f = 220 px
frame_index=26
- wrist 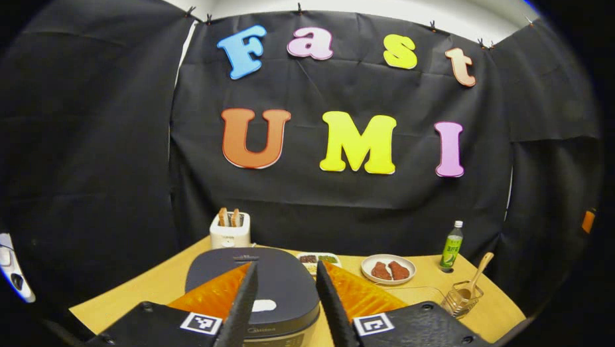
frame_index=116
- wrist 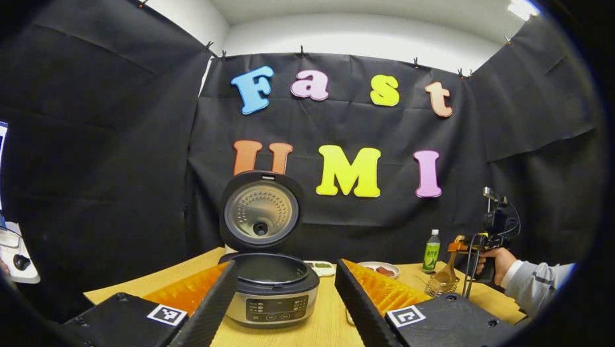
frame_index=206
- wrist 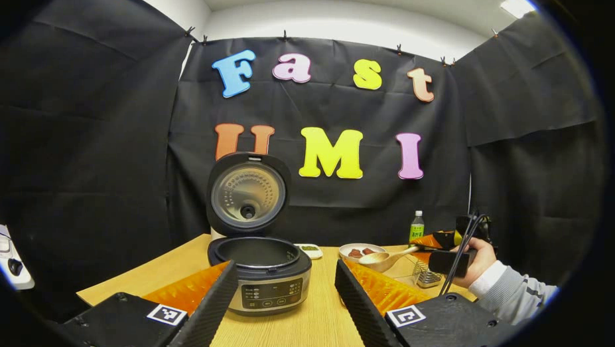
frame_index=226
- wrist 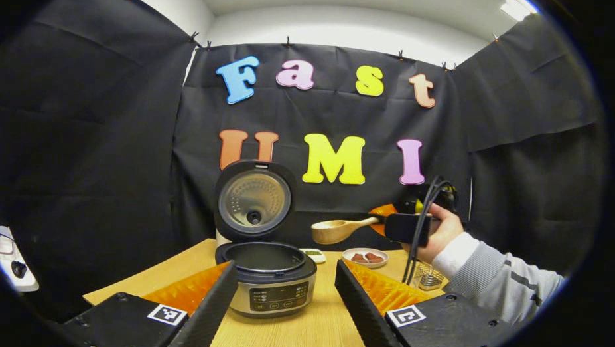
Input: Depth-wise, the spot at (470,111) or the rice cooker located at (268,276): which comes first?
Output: The rice cooker located at (268,276)
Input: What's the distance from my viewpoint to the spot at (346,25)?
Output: About 134.4 cm
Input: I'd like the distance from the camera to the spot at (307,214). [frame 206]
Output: About 108.6 cm
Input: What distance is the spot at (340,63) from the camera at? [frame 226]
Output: About 116.9 cm
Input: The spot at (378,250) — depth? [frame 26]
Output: About 91.4 cm
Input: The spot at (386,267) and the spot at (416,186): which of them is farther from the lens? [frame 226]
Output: The spot at (416,186)
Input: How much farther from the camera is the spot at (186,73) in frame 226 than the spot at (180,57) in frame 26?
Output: 22.8 cm
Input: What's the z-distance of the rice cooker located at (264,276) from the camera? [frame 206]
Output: About 32.3 cm
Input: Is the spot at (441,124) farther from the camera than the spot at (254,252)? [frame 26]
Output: Yes
